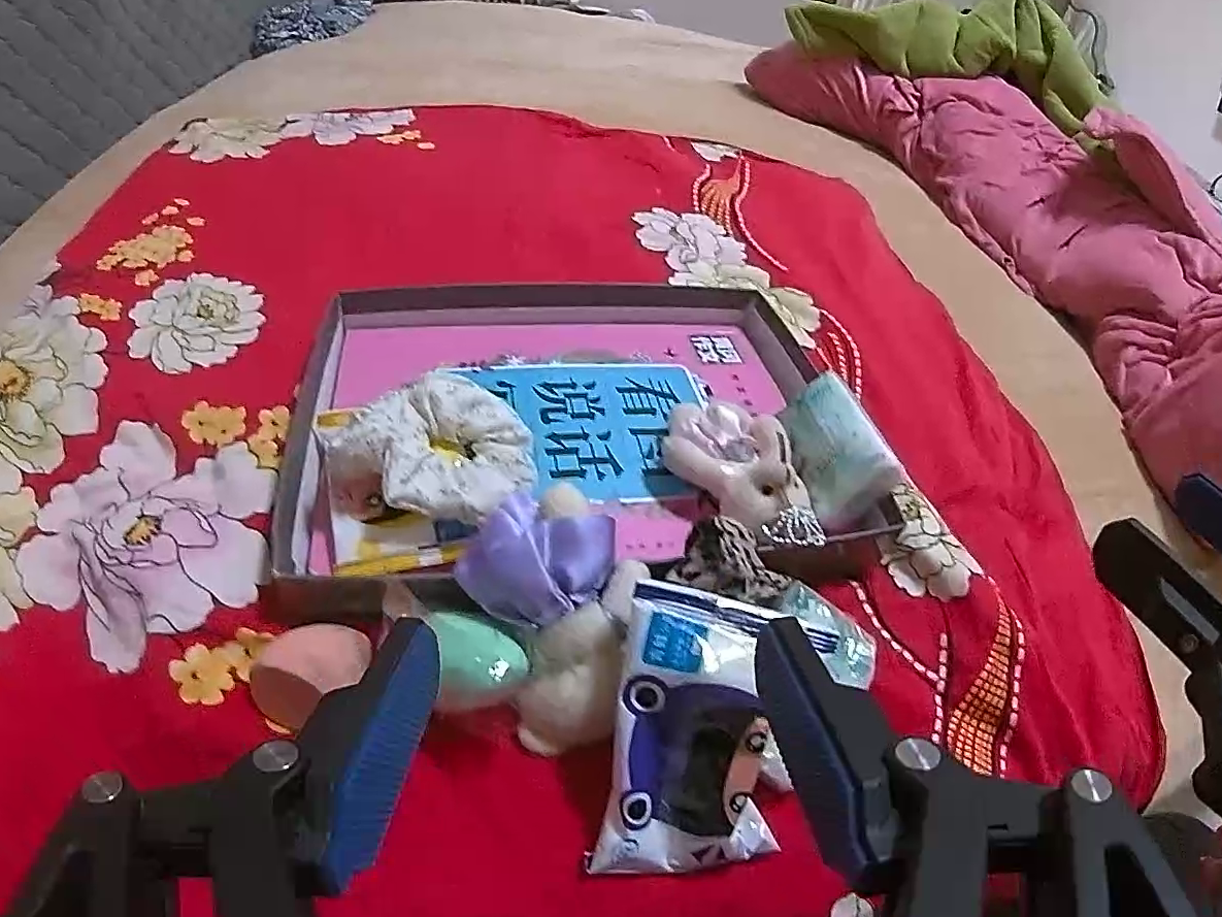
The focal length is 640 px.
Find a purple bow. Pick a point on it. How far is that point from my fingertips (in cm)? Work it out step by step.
Where the fingertips would meet: pixel (600, 629), depth ≈ 13.1 cm
Purple bow: pixel (537, 559), depth ≈ 22.6 cm
Forward = object depth - fingertip depth = 22.6 - 13.1 = 9.5 cm
Right of the fingertips ≈ -2.3 cm
Down from the fingertips ≈ 0.0 cm
Straight-line distance = sqrt(forward^2 + right^2 + down^2) = sqrt(9.5^2 + (-2.3)^2 + 0.0^2) = 9.8 cm
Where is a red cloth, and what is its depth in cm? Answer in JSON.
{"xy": [506, 208], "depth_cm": 53.2}
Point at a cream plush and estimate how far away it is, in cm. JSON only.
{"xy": [573, 678], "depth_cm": 23.5}
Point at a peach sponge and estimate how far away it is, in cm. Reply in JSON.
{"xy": [305, 667], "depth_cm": 21.2}
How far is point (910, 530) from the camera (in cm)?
32.9
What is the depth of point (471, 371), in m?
0.388
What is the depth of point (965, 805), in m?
0.062
